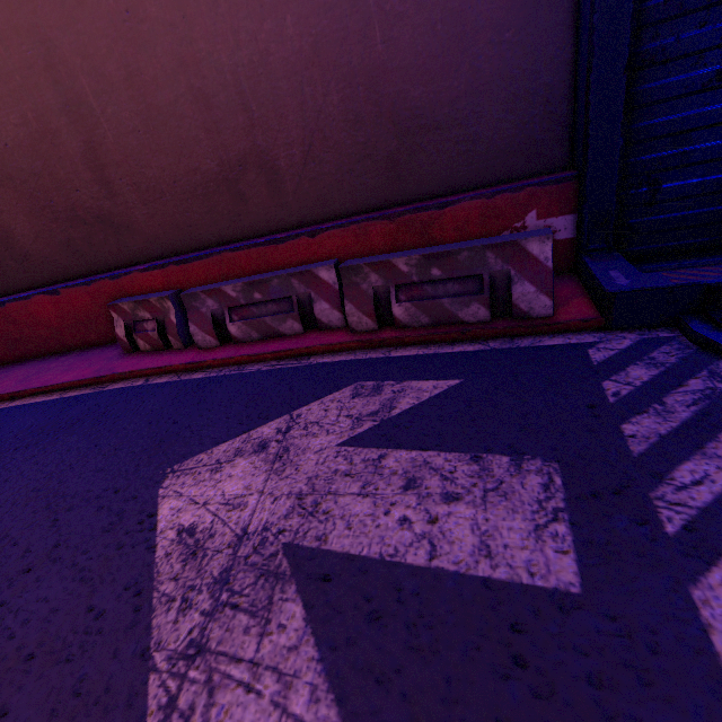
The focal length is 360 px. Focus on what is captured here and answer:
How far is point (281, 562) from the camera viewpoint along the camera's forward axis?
225 cm

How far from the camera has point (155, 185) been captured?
20.9 ft

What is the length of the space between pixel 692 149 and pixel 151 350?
798 centimetres

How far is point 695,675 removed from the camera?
4.64 ft

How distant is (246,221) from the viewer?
6414 millimetres

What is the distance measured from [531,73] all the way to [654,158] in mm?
1852

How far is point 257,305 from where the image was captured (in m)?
5.36

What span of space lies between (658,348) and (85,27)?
8.67 m

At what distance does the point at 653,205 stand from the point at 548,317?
2133 mm

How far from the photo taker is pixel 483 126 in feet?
16.5

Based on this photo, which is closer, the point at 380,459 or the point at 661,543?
the point at 661,543

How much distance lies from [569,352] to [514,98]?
3600 mm

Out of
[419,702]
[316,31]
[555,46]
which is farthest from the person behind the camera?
[316,31]

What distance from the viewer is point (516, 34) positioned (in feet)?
14.7

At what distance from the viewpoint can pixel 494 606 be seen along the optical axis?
1.78m

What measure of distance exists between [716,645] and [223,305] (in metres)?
5.67

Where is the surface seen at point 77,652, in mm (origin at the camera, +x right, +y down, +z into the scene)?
(-1604, 1649, 2041)

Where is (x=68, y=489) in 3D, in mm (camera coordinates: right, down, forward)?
(-2800, 1225, 3453)

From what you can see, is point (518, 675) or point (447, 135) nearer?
point (518, 675)

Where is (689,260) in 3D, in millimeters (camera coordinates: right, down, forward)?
(4007, -1230, 4398)

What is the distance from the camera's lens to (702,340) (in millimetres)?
3174

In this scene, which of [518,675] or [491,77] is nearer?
[518,675]

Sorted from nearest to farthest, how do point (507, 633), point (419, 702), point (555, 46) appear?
point (419, 702) < point (507, 633) < point (555, 46)
